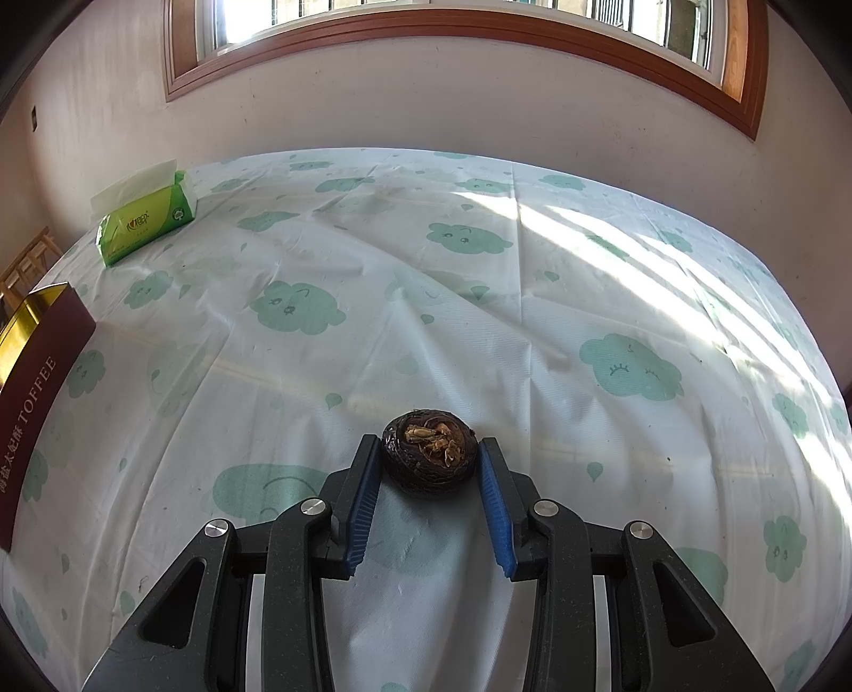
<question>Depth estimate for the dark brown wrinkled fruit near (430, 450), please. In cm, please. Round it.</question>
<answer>11 centimetres</answer>
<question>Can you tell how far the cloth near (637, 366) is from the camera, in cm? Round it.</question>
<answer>16 centimetres</answer>
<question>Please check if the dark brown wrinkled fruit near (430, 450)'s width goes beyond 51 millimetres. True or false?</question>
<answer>false</answer>
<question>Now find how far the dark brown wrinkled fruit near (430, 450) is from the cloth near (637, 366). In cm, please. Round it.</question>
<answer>13 centimetres</answer>
